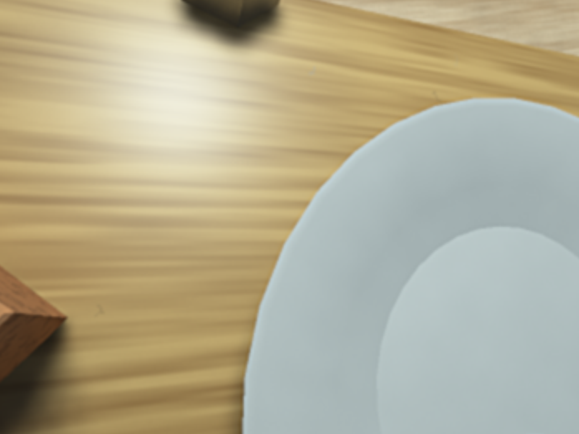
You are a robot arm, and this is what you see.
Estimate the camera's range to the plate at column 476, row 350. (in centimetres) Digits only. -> 14.8
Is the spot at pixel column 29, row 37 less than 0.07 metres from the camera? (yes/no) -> no
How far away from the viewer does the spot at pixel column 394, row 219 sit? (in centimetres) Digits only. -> 14.3
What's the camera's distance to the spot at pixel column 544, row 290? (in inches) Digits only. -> 6.3
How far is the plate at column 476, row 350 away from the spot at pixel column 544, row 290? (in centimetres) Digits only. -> 3.9
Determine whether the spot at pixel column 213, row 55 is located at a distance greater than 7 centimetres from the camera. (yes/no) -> yes
